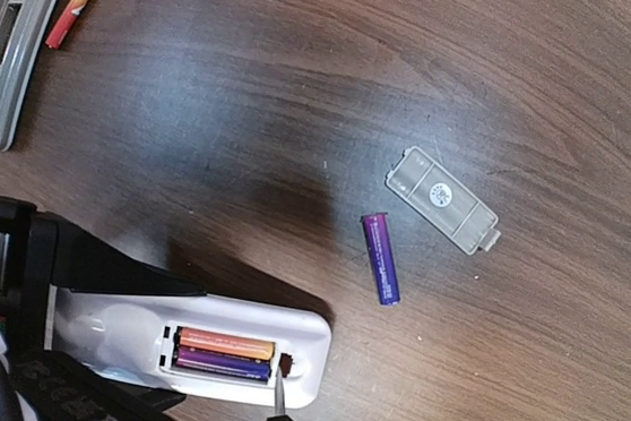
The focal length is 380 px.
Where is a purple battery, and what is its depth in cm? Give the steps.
Location: (375, 223)
Edge pixels: (373, 214), (388, 304)
Size in the image = √((388 − 373)² + (304 − 214)²) = 91 px
Actual size ≈ 4.3 cm
Depth = focal length × actual size / size in the image = 380 × 4.3 / 91 = 18.0 cm
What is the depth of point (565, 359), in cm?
16.6
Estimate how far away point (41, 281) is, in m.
0.105
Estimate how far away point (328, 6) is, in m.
0.169
